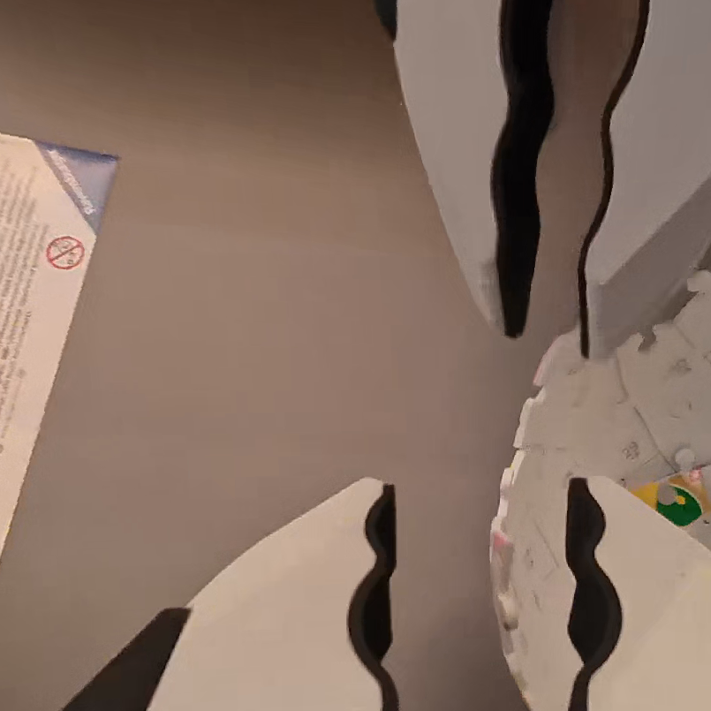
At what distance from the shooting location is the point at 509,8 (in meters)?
0.13

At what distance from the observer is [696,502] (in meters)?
0.18

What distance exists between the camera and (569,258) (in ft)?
0.79

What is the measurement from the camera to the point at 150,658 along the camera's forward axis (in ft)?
0.28

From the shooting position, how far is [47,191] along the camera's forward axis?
0.28 m

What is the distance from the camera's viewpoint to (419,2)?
13.8 centimetres

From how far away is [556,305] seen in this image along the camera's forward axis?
235 millimetres

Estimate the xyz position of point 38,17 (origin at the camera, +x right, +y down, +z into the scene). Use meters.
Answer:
(-0.106, -0.112, 0.315)

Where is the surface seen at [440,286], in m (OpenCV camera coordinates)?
(0.030, -0.021, 0.245)

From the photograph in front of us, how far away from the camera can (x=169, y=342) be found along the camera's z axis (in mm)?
254

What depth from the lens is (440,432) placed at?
8.84 inches
